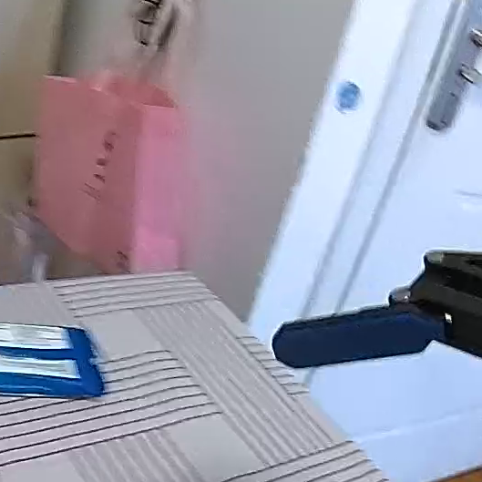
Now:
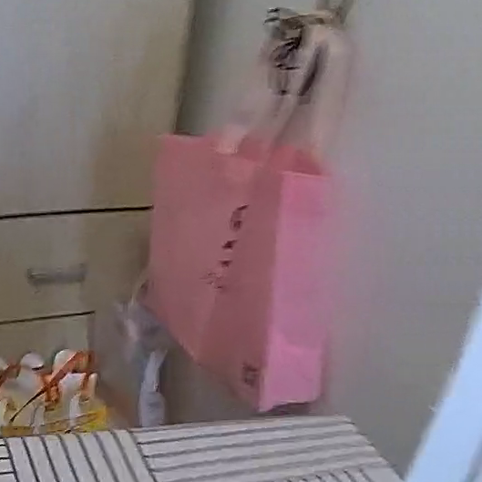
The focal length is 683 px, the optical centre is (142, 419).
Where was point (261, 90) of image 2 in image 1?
[128, 41]
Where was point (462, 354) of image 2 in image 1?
[279, 234]
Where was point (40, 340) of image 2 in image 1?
out of view
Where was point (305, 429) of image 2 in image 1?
[162, 279]
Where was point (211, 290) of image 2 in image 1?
[89, 198]
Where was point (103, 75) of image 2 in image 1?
out of view
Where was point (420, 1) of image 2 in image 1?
out of view
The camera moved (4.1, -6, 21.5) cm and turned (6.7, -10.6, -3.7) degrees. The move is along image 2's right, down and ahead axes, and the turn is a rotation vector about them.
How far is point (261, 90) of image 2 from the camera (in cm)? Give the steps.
Same point in image 1: (128, 41)
Lens distortion: too large to triangulate
Depth by eye ≈ 71.4 cm
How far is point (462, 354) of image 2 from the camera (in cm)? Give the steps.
Same point in image 1: (279, 234)
Lens distortion: too large to triangulate
Depth by eye ≈ 54.4 cm
